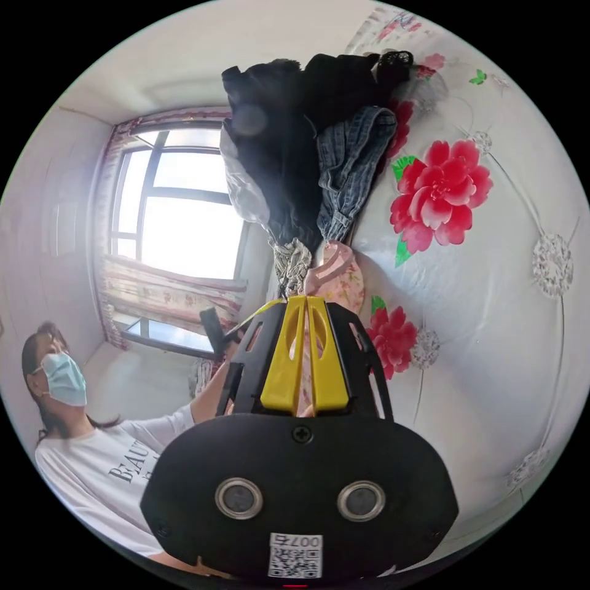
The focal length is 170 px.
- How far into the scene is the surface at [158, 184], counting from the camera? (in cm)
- About 123.4 cm
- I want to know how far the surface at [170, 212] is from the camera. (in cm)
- About 141.4 cm
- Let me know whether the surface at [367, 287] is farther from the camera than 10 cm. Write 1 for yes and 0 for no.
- 1
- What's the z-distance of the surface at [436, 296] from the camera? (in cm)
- About 11.5 cm
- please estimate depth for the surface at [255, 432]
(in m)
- About 0.044 m
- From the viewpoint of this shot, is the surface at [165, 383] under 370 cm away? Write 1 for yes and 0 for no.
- 1
